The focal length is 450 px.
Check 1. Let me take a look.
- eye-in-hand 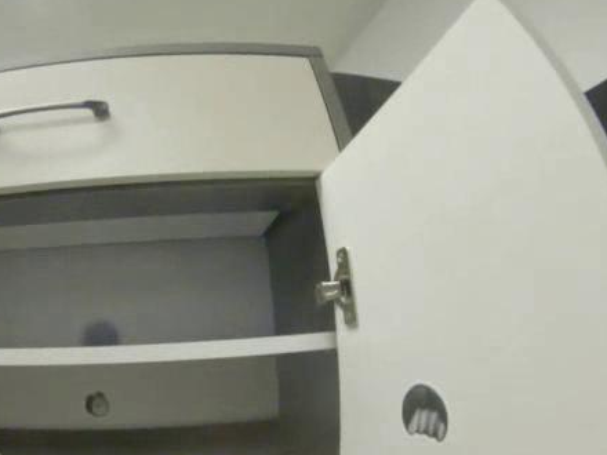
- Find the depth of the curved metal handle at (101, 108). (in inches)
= 13.4
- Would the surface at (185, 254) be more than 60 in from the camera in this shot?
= No
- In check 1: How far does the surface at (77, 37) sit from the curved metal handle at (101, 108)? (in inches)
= 70.5
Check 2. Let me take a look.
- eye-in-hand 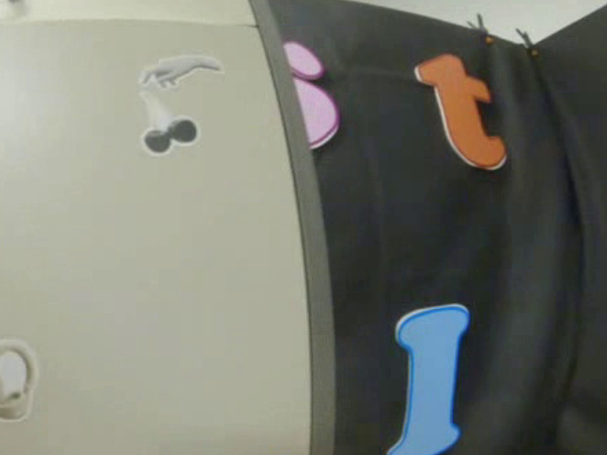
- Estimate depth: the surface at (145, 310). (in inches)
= 8.8
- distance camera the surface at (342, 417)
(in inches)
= 23.1
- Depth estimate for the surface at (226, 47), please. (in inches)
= 11.5
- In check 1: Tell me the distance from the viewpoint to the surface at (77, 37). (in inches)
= 66.2
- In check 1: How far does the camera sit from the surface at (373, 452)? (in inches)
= 11.2
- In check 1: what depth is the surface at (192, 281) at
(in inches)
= 24.1
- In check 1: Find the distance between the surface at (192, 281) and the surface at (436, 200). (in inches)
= 17.8
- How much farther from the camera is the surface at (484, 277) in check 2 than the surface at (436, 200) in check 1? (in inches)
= 18.6
